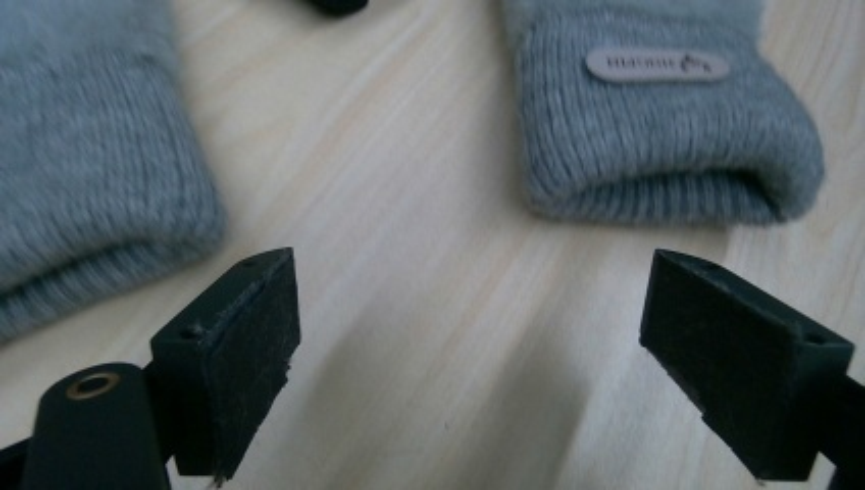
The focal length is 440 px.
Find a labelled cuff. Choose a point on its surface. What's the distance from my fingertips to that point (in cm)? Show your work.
Where the fingertips would meet: at (470, 274), depth ≈ 11.4 cm
Labelled cuff: at (662, 133), depth ≈ 11.3 cm
Forward = object depth − fingertip depth = 11.3 − 11.4 = -0.1 cm
Right of the fingertips ≈ 4.9 cm
Down from the fingertips ≈ -3.6 cm
Total distance = √(forward² + right² + down²) = √((-0.1)² + 4.9² + (-3.6)²) = 6.1 cm
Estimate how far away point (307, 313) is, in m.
0.125
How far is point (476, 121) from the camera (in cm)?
15.6
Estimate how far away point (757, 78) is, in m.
0.122
